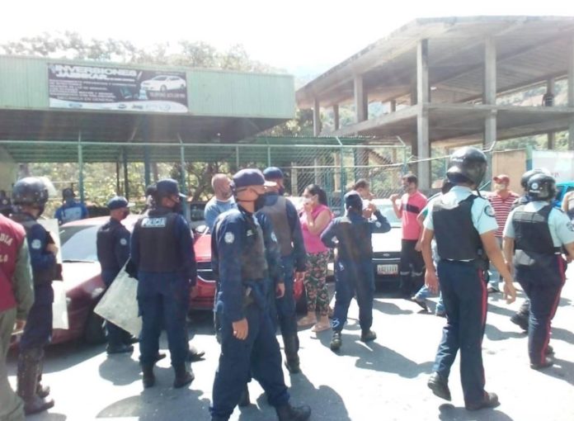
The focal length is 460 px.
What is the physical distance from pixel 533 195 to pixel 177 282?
3.21 metres

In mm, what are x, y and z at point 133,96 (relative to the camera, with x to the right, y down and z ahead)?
(-3704, -2731, 11148)

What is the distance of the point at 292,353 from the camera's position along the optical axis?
4.22m

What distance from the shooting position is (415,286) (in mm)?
6660

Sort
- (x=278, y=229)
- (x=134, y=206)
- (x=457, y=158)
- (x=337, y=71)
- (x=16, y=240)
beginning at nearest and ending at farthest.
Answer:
(x=16, y=240) → (x=457, y=158) → (x=278, y=229) → (x=134, y=206) → (x=337, y=71)

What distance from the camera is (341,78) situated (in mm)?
21906

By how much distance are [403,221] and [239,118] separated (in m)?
7.63

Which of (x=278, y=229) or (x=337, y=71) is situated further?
(x=337, y=71)

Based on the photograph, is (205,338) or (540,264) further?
(205,338)

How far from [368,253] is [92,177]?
34.4 metres

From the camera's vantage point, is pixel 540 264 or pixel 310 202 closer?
pixel 540 264

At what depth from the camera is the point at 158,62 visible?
1324 inches

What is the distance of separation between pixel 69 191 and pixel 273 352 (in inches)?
288

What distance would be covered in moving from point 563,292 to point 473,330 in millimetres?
4433

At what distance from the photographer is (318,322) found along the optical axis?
538 cm

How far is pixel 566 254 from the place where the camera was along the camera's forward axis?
4.15 metres

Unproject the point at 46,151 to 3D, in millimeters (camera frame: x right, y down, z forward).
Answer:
(-7339, -1800, 14133)

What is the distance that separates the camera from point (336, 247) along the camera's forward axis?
492 centimetres

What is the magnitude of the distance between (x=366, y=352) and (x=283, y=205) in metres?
1.73

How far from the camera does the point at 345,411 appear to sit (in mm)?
3492

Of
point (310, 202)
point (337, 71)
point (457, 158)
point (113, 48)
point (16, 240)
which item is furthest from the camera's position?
point (113, 48)

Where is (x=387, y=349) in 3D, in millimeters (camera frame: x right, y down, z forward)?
(1026, 1422, 4738)

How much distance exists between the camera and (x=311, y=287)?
5.36 m
